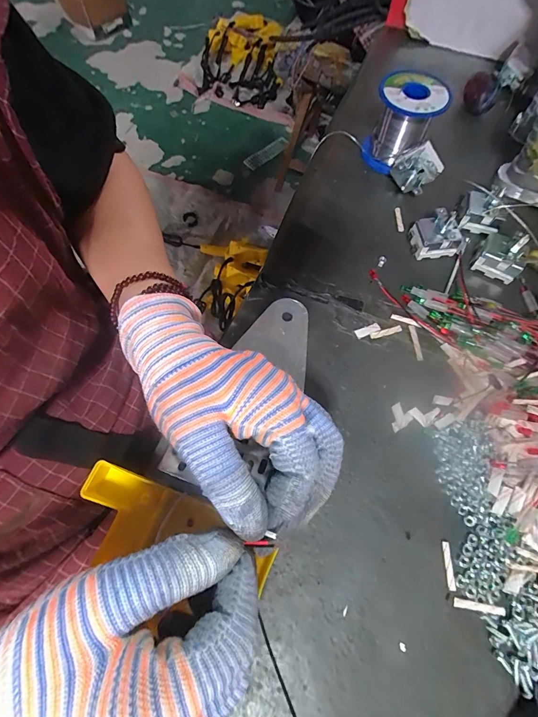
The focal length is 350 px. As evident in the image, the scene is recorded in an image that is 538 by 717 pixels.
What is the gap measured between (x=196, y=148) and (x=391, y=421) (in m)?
1.600

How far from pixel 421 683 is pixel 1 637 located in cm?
22.4

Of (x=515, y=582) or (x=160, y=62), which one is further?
(x=160, y=62)

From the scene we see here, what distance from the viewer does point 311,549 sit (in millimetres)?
233

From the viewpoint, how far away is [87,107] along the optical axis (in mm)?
249

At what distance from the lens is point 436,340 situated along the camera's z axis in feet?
0.936

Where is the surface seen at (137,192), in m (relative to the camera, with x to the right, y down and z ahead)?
(-0.102, -0.130, 0.269)

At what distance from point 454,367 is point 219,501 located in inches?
8.56

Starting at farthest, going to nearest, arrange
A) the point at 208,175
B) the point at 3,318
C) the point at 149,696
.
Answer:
the point at 208,175 > the point at 3,318 > the point at 149,696

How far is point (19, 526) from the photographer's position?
288mm

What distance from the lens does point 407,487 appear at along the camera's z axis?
247mm

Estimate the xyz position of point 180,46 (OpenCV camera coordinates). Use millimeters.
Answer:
(-464, -1640, 1796)

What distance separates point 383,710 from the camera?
0.204 meters

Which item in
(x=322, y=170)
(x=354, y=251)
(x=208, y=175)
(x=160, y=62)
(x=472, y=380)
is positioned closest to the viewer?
(x=472, y=380)

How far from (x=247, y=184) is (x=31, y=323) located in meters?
1.416

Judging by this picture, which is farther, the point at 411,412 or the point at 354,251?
the point at 354,251

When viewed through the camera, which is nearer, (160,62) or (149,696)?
(149,696)

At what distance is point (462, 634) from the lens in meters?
0.217

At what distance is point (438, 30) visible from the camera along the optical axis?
599 mm

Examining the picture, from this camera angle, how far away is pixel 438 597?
0.731 ft

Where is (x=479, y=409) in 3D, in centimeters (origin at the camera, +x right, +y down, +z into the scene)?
(16.1, 3.9, 26.0)

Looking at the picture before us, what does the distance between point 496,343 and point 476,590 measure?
0.171m

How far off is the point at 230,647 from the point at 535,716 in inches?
8.05
